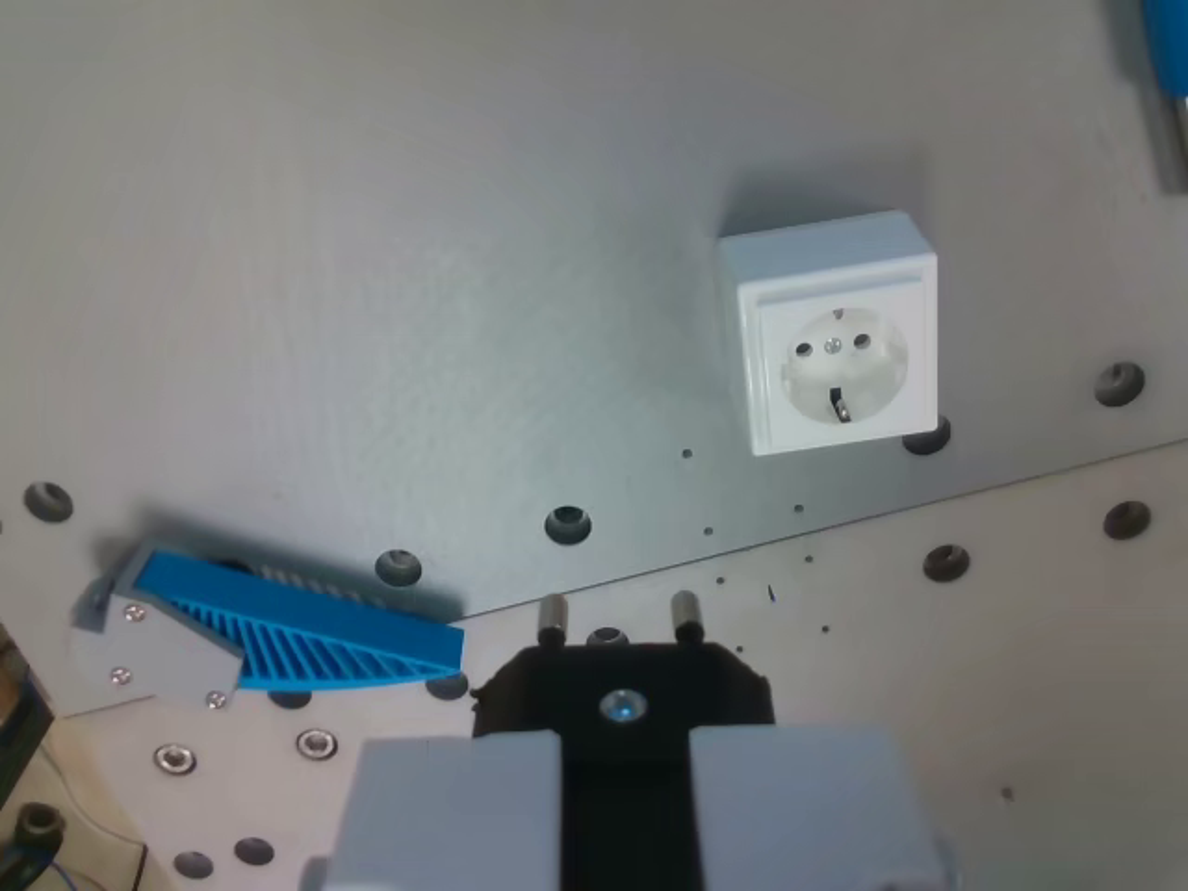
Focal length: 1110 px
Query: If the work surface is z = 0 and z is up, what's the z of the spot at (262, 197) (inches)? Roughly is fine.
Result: 0
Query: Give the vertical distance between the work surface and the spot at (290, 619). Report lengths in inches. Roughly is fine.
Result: 1
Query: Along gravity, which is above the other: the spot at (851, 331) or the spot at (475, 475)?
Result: spot at (851, 331)
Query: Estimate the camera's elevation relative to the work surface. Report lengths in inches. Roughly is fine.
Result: 15
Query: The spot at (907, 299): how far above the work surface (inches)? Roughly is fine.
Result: 2
